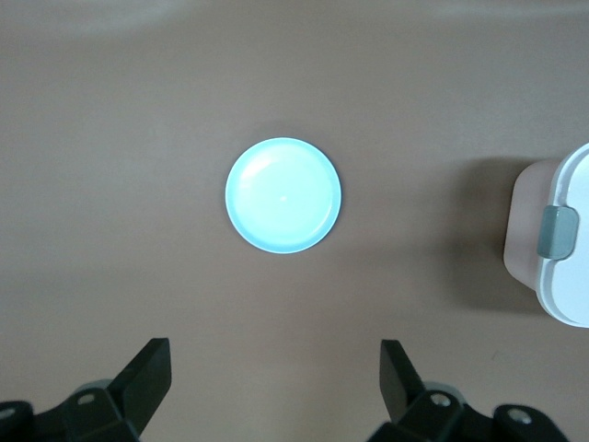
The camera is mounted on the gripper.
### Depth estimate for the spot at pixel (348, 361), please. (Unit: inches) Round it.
25

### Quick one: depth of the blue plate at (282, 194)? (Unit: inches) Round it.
23

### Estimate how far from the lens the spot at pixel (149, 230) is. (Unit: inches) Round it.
24

